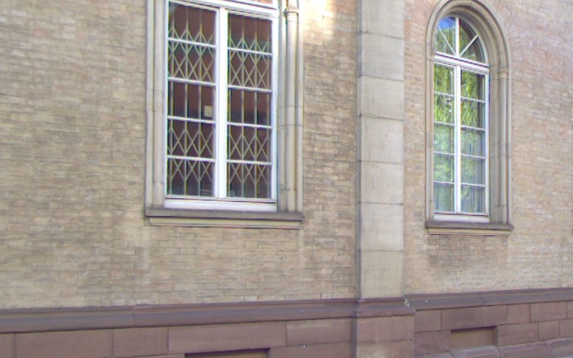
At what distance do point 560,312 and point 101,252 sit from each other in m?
6.31

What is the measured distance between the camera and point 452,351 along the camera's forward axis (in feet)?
25.2

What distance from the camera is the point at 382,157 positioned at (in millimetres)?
6973

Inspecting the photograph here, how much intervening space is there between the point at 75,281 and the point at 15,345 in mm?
685

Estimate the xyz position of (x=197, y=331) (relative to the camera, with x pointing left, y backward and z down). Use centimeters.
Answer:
(82, -614, 138)

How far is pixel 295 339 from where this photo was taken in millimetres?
6443

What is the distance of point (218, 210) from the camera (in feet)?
20.7

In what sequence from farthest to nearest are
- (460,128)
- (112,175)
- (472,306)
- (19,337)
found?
1. (460,128)
2. (472,306)
3. (112,175)
4. (19,337)

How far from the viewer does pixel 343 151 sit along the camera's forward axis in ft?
22.7

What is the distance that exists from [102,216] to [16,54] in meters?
1.46

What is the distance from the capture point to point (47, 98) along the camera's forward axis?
5.90 meters

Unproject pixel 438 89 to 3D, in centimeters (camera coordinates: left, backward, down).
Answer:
(-198, -839, -111)

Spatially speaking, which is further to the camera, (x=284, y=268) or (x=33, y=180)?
(x=284, y=268)

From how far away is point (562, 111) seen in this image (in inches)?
366

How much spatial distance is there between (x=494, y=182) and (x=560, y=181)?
134 centimetres

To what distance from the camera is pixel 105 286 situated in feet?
19.5

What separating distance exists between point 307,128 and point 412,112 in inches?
62.4

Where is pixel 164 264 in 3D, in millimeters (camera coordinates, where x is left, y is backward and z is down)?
(1115, -6135, 769)

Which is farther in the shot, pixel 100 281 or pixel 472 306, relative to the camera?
pixel 472 306

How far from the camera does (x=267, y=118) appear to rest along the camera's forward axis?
6892 millimetres

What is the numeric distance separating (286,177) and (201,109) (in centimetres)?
112

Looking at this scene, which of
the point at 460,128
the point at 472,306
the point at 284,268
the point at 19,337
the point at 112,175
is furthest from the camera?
the point at 460,128

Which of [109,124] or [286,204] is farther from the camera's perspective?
[286,204]
